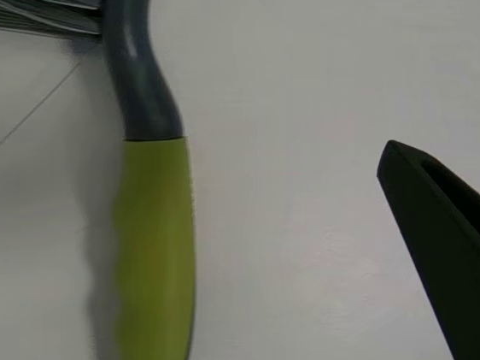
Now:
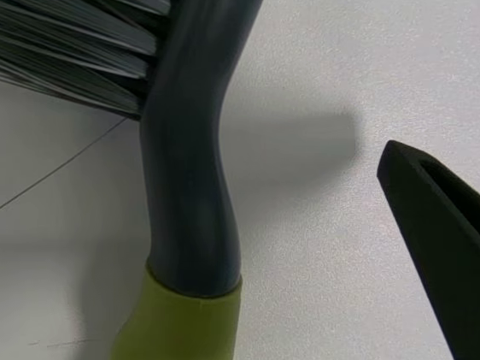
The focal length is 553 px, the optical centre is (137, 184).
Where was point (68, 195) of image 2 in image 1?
[62, 115]
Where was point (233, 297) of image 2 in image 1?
[184, 138]
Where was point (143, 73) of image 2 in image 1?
[97, 5]
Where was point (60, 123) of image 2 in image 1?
[48, 65]
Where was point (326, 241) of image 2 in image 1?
[247, 118]
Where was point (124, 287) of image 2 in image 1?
[112, 177]
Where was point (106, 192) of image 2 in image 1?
[88, 108]
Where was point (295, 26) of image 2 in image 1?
out of view
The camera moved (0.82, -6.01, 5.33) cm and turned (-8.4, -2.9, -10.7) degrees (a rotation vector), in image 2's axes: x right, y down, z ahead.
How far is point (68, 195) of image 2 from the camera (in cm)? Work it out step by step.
Same point in image 1: (62, 115)
Lens distortion: small
Without the rotation = (62, 115) rotated by (8.4, 2.9, 10.7) degrees = (110, 21)
Parallax in y = 21 - 195 = -174 px
Pixels from centre = 21 - 184 = -163 px
Depth = (focal length · move down - pixels from centre · move ahead) / parallax = (553 · (-6.01) - (-163) · 5.33) / (-174) = (-3323.53 - (-868.79)) / (-174) = -2454.74 / (-174) = 14.1 cm
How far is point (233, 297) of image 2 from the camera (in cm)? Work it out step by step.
Same point in image 1: (184, 138)
Lens distortion: small
Without the rotation = (184, 138) rotated by (8.4, 2.9, 10.7) degrees = (229, 67)
Parallax in y = 67 - 297 = -230 px
Pixels from centre = 67 - 184 = -117 px
Depth = (focal length · move down - pixels from centre · move ahead) / parallax = (553 · (-6.01) - (-117) · 5.33) / (-230) = (-3323.53 - (-623.61)) / (-230) = -2699.92 / (-230) = 11.7 cm
